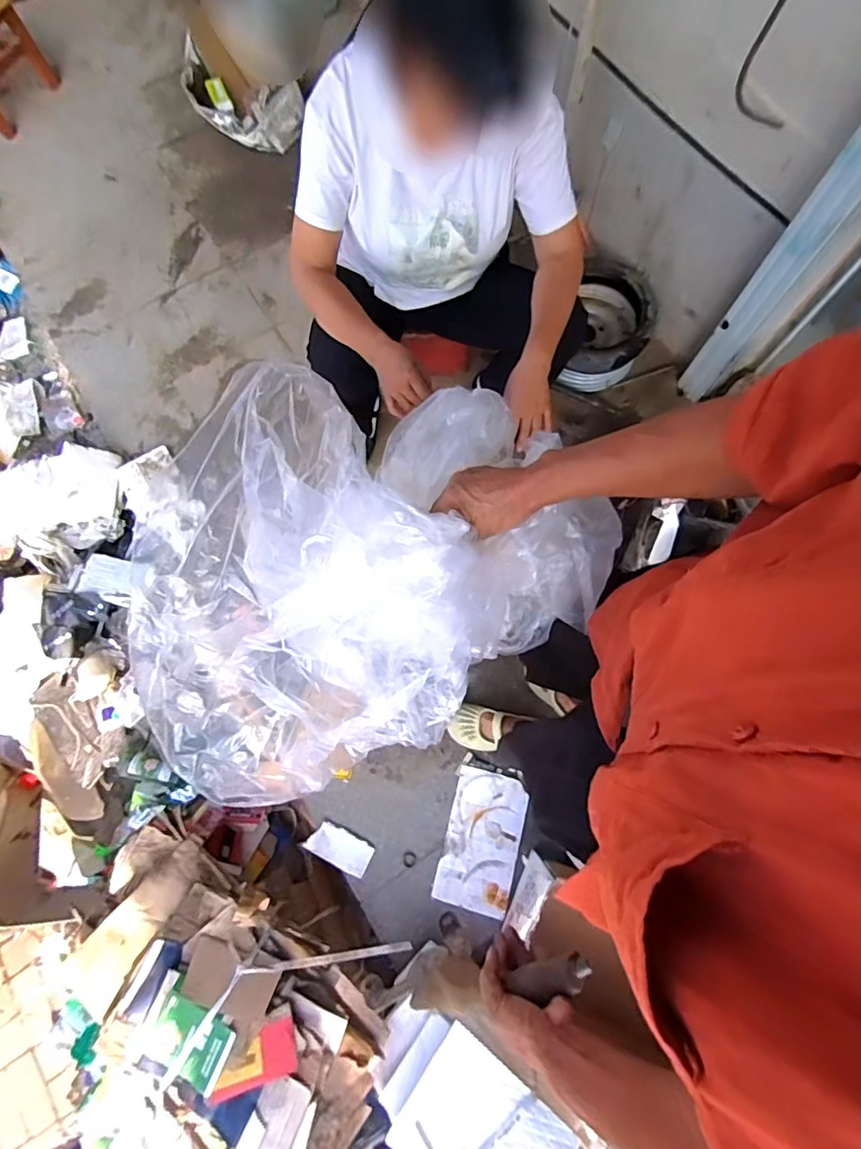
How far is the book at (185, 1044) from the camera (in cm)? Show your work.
Edge pixels: (152, 1025), (224, 1065)
True size ≈ 14.4 cm
Size in pixels = √((224 − 152)² + (1065 − 1025)²) = 82 px
Focal length ≈ 520 px
Distance from the camera = focal length × true size ÷ size in pixels = 520 × 14.4 ÷ 82 = 91.3 cm
